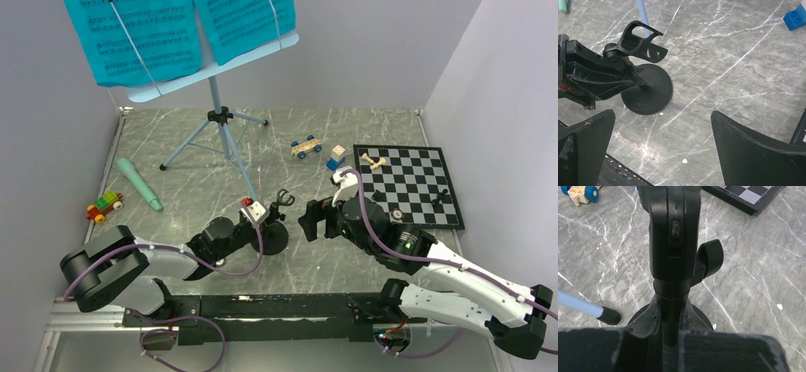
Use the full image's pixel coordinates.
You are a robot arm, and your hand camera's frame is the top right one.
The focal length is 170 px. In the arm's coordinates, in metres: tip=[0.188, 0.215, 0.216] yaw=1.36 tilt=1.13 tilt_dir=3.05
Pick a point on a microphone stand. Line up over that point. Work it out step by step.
Microphone stand: pixel (650, 93)
Where the gripper would land: (690, 125)
Error right in the picture ≈ -0.083 m
Error up in the picture ≈ 0.068 m
Picture right, in the arm's axes = (cos(yaw), sin(yaw)) = (cos(1.36), sin(1.36)) = (0.209, 0.978)
Picture up, in the arm's axes = (-sin(yaw), cos(yaw)) = (-0.978, 0.209)
Move = error right × picture right + error up × picture up = -0.083 × (0.209, 0.978) + 0.068 × (-0.978, 0.209) = (-0.084, -0.067) m
Target = tip + move = (0.188, 0.215) + (-0.084, -0.067) = (0.104, 0.148) m
Distance to move = √((-0.084)² + (-0.067)²) = 0.107 m
Lined up before moving (within 0.02 m)? 0.107 ≥ 0.02, so no
